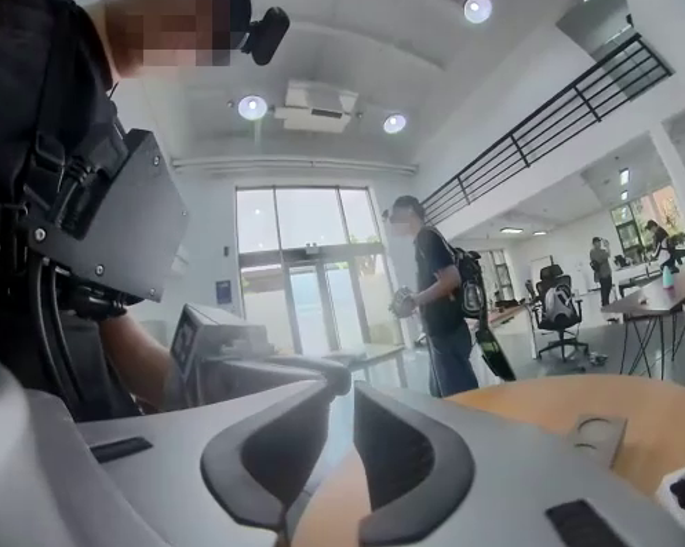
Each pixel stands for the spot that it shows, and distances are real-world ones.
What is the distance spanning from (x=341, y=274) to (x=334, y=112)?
4506mm

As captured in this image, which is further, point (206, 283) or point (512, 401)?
point (206, 283)

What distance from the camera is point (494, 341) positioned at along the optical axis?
133.3cm

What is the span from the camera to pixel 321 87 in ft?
13.851

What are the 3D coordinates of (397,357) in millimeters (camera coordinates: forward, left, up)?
(2246, -633, -965)

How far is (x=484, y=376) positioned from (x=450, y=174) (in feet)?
19.257

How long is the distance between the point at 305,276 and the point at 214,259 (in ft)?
8.367

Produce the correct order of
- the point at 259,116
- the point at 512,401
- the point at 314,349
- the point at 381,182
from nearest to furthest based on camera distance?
the point at 512,401 < the point at 259,116 < the point at 314,349 < the point at 381,182

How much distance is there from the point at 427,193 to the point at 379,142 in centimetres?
272.7

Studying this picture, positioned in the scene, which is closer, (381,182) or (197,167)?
(197,167)

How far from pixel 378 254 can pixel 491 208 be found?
3746 millimetres

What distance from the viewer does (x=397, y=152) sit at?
7.561m

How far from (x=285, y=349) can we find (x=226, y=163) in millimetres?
5582

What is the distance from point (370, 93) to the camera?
516.4 centimetres

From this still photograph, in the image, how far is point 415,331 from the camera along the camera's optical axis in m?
6.273

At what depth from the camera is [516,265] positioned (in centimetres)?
823.2

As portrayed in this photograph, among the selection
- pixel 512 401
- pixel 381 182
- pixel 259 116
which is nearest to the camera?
pixel 512 401

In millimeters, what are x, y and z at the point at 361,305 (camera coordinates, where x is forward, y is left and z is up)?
(6429, -603, -993)

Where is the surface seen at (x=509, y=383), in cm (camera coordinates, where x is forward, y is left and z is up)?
(83.1, -86.6, -57.0)

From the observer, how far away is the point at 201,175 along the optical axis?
524.6 cm

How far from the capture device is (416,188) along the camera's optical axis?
7.457m

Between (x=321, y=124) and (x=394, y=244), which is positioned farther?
(x=394, y=244)

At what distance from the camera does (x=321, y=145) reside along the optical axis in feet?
20.922
